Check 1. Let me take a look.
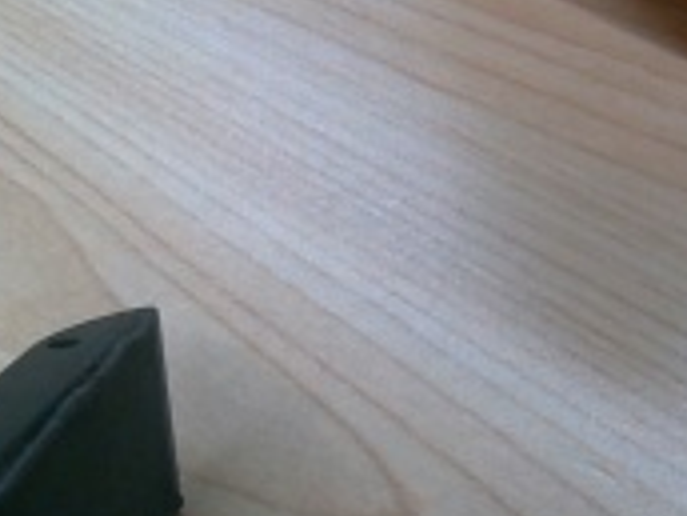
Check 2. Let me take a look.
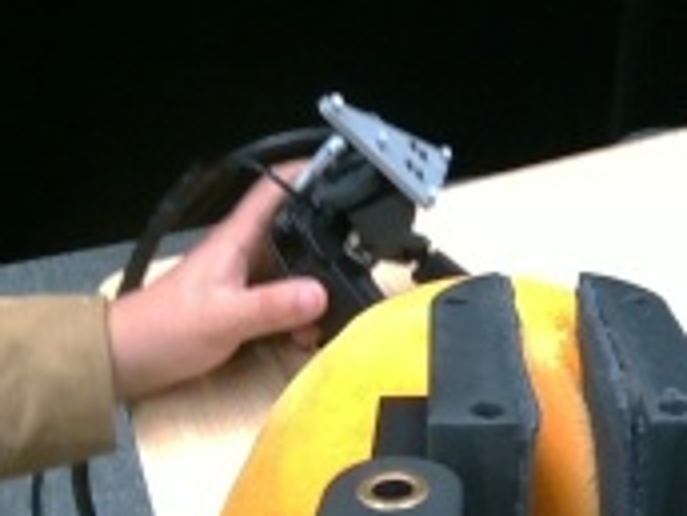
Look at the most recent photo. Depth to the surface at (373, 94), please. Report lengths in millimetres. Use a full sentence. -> Seen from the camera, the surface at (373, 94) lies at a depth of 1460mm.
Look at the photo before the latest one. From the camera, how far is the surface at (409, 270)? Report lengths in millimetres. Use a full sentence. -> The surface at (409, 270) lies at roughly 115mm from the camera.
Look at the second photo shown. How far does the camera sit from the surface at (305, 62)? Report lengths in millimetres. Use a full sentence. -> Seen from the camera, the surface at (305, 62) lies at a depth of 1401mm.
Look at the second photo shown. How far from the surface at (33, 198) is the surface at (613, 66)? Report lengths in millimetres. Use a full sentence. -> The straight-line distance between the surface at (613, 66) and the surface at (33, 198) is 1018mm.
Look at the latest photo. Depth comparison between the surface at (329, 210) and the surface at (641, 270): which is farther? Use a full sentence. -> Looking at the surface at (329, 210) and the surface at (641, 270), the one further back is the surface at (641, 270).
